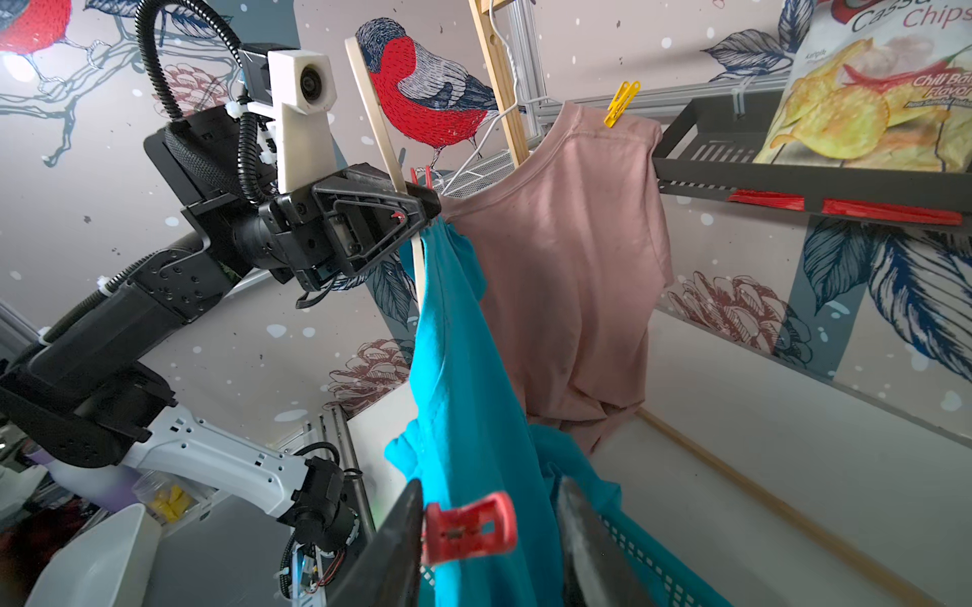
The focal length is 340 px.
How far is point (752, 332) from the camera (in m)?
0.663
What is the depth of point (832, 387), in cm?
54.4
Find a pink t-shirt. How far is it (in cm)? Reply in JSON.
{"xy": [565, 230], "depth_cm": 48.7}
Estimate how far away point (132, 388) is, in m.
0.374
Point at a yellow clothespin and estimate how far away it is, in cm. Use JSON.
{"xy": [629, 89], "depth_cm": 43.0}
